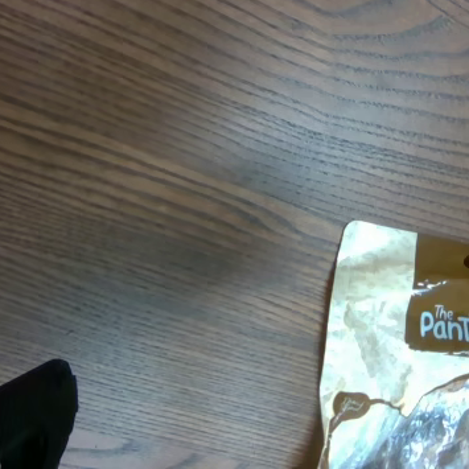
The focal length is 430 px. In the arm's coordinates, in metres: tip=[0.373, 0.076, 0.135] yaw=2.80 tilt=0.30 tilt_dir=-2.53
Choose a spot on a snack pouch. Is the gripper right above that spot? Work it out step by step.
Snack pouch: pixel (448, 308)
Spot straight below the gripper: (243, 239)
Offset right in the picture: about 0.122 m
Offset up in the picture: about -0.044 m
Picture right, in the arm's axes = (cos(yaw), sin(yaw)) = (cos(2.80), sin(2.80)) = (-0.942, 0.335)
Picture up, in the arm's axes = (-sin(yaw), cos(yaw)) = (-0.335, -0.942)
Move = offset right * picture right + offset up * picture up = 0.122 * (-0.942, 0.335) + (-0.044) * (-0.335, -0.942) = (-0.100, 0.082) m
New position = tip + move = (0.373, 0.076) + (-0.100, 0.082) = (0.273, 0.158) m
Distance to move = sqrt((-0.100)^2 + 0.082^2) = 0.129 m
Lined up (within 0.02 m)? 0.129 >= 0.02, so no
